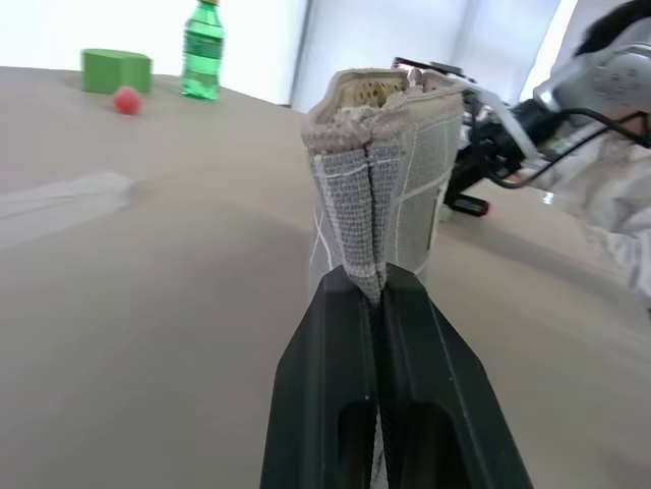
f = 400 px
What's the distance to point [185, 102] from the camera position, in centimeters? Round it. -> Approximately 63 cm.
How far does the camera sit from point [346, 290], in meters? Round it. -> Maybe 0.07 m.
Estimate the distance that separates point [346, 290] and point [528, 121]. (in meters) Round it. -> Looks like 0.37 m.
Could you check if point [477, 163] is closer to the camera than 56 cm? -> Yes
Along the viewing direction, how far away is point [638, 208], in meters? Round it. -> About 0.90 m.
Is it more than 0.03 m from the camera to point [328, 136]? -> Yes
